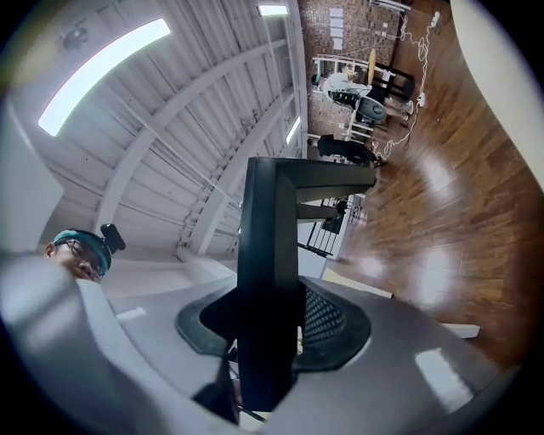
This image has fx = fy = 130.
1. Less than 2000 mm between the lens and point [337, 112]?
no
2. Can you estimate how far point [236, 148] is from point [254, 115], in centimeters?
approx 96.2 cm
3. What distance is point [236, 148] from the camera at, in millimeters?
Depth: 2493 mm.
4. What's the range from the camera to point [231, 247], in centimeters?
About 375.8 cm.
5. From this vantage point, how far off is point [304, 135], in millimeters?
Its depth is about 4836 mm.
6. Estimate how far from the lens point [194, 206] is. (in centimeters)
It's roughly 204.4 cm from the lens.
